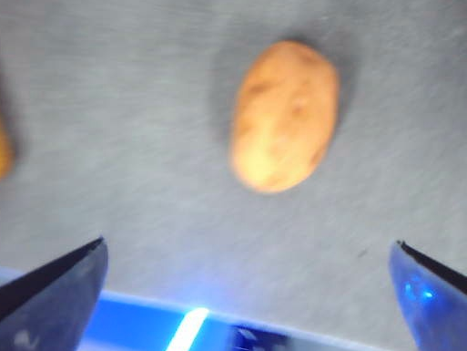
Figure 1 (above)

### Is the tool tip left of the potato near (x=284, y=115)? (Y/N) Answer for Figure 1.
Y

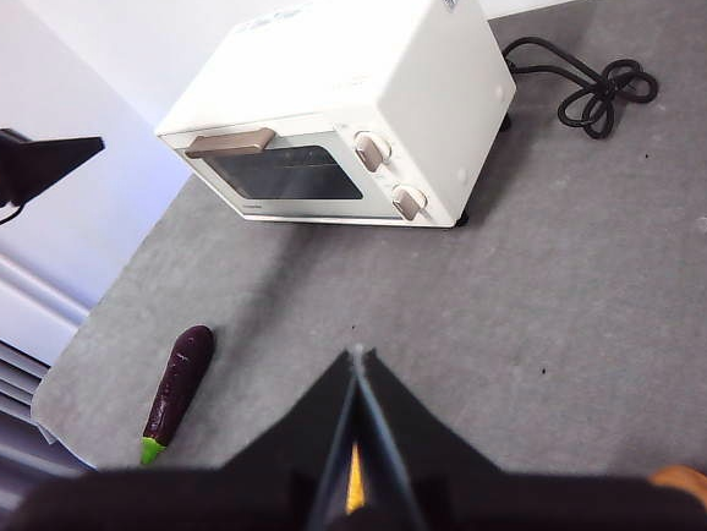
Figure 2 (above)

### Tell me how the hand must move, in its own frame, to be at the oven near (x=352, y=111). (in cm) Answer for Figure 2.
left 0.7, up 1.8 and forward 35.9

